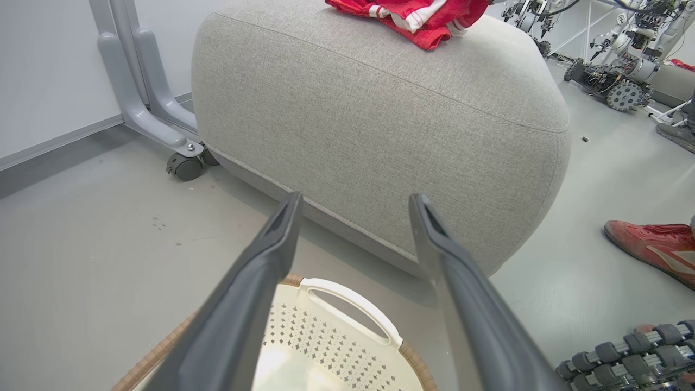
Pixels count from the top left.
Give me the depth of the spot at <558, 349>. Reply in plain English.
16.9 in, roughly.
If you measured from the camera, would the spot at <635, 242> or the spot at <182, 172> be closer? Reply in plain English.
Going with the spot at <182, 172>.
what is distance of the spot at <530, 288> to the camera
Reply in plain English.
It's 20.3 in away.
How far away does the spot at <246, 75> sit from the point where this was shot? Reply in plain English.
13.8 in.
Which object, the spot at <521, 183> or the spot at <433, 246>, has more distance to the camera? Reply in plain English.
The spot at <521, 183> sits farther back.
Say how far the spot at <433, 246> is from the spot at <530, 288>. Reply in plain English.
Around 22.8 in.
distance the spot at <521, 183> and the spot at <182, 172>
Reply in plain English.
I'd say 22.5 in.
